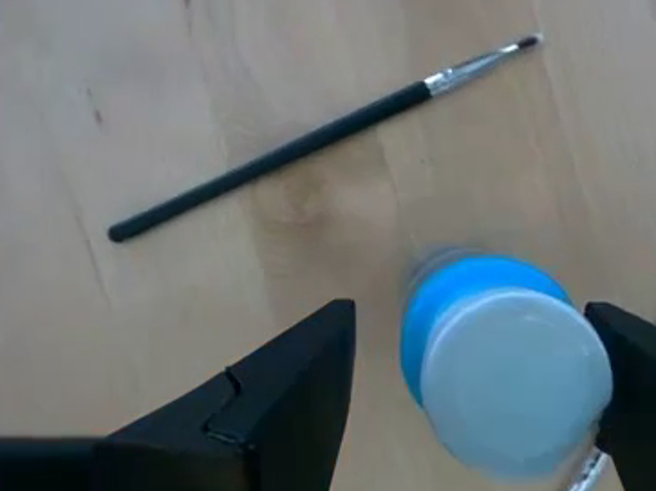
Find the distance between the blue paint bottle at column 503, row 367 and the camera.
8.1 cm

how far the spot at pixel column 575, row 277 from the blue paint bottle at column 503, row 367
10.5 cm

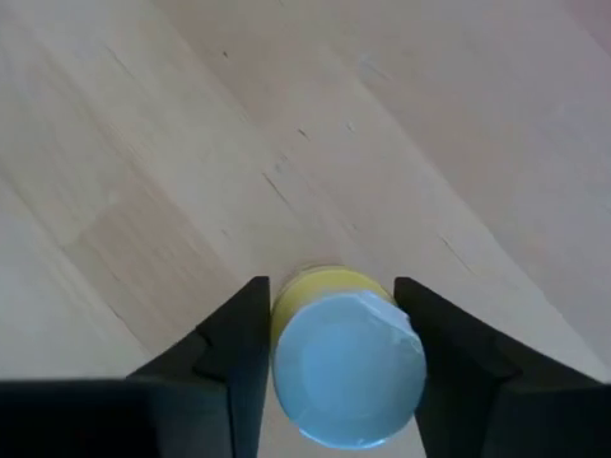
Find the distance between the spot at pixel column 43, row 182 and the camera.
16.7 cm

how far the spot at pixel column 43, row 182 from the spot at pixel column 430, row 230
16.2 cm

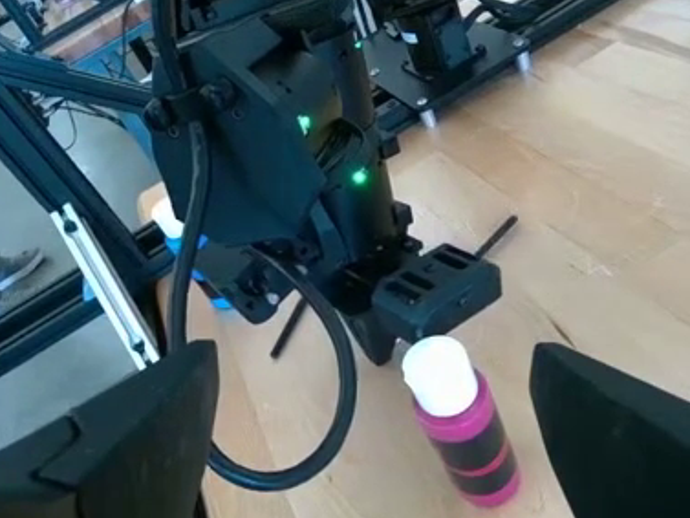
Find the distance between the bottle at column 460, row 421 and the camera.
24.8 cm

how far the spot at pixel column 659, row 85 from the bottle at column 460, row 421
36.4 cm

